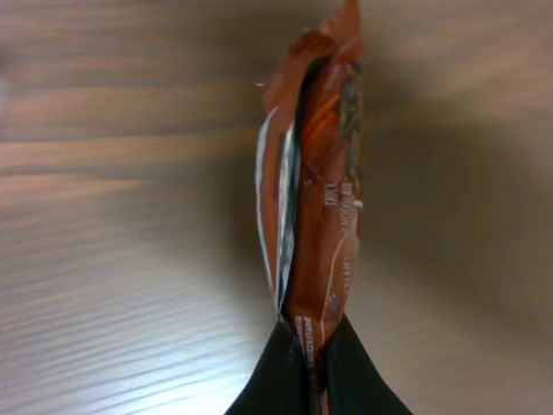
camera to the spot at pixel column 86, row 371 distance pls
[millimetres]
roughly 172 millimetres
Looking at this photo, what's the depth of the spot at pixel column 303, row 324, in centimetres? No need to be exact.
roughly 8 centimetres
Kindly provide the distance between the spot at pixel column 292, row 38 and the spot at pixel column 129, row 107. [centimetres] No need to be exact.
roughly 9 centimetres
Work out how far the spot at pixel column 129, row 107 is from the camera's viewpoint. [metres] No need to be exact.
roughly 0.19 metres
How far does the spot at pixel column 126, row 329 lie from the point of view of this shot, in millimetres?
roughly 175 millimetres
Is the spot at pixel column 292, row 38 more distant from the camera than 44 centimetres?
no
